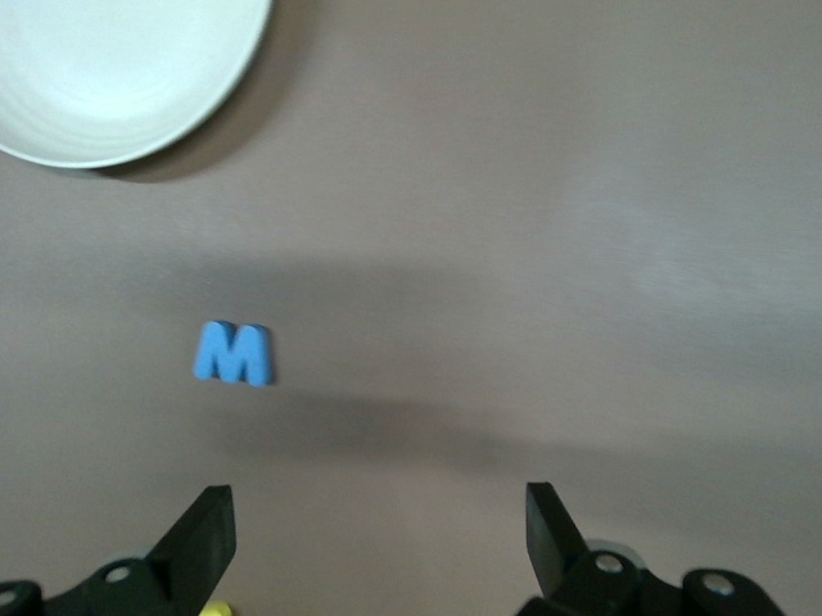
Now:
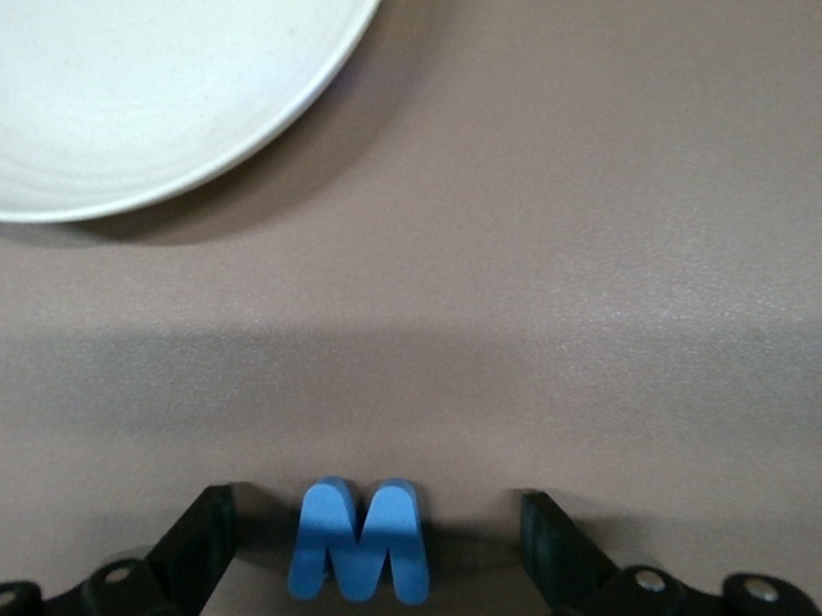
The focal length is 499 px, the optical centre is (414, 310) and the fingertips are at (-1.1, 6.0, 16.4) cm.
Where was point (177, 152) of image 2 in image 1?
[144, 127]
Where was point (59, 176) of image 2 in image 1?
[74, 135]
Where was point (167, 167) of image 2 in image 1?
[137, 137]
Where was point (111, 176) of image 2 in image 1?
[105, 138]
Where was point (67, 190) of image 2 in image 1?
[79, 145]
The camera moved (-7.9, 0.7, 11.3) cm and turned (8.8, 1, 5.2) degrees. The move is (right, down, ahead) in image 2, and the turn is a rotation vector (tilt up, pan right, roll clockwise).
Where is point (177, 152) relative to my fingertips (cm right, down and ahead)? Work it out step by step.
Same point in image 1: (144, 127)
Lens distortion: small
Without the rotation = (144, 127) rotated by (-8.8, -1, -5.2) degrees = (132, 233)
Shift in y = 233 - 152 = 81 px
Pixels from centre = 233 - 310 = -77 px
Depth = (focal length * move down - pixels from centre * move ahead) / shift = (499 * 0.7 - (-77) * 11.3) / 81 = (349.3 - (-870.1)) / 81 = 1219.4 / 81 = 15.1 cm
Right of the camera = (x - centre x) * depth / focal length = (177 - 414) * 15.1 / 499 = -7.2 cm
Down from the camera = (y - centre y) * depth / focal length = (152 - 310) * 15.1 / 499 = -4.8 cm
From the fingertips = (right, down, depth) - fingertips = (-7.2, -4.8, 15.1) - (-1.1, 6.0, 16.4) = (-6.1, -10.8, -1.3) cm
Between the fingers? no
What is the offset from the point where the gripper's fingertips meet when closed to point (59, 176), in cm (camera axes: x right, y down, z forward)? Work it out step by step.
Same point in image 1: (74, 135)
Lens distortion: small
Without the rotation = (74, 135) rotated by (-8.8, -1, -5.2) degrees = (63, 246)
Shift in y = 246 - 176 = 70 px
Pixels from centre = 246 - 310 = -64 px
Depth = (focal length * move down - pixels from centre * move ahead) / shift = (499 * 0.7 - (-64) * 11.3) / 70 = (349.3 - (-723.2)) / 70 = 1072.5 / 70 = 15.3 cm
Right of the camera = (x - centre x) * depth / focal length = (59 - 414) * 15.3 / 499 = -10.9 cm
Down from the camera = (y - centre y) * depth / focal length = (176 - 310) * 15.3 / 499 = -4.1 cm
From the fingertips = (right, down, depth) - fingertips = (-10.9, -4.1, 15.3) - (-1.1, 6.0, 16.4) = (-9.8, -10.1, -1.1) cm
Between the fingers? no
